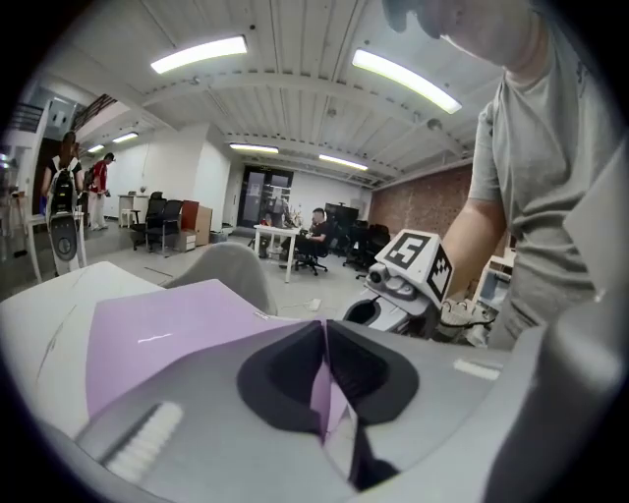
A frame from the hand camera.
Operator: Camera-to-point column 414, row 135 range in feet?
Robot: roughly 6.6 feet
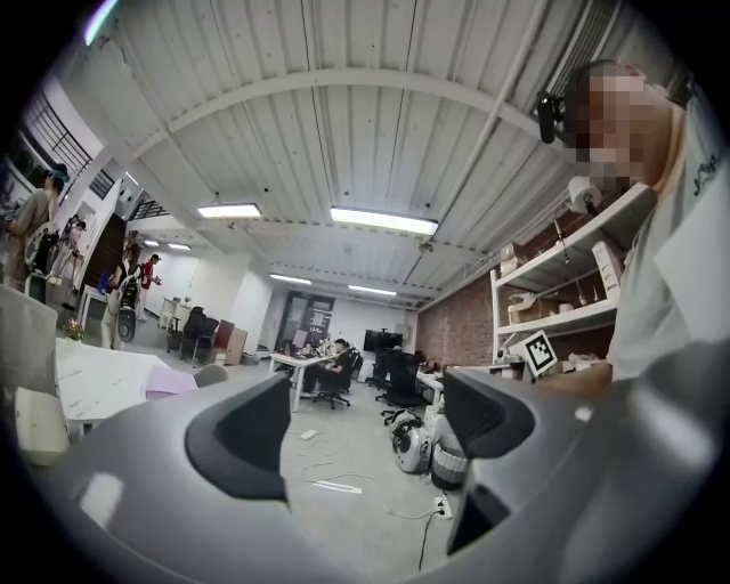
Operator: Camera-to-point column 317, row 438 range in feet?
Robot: roughly 5.2 feet
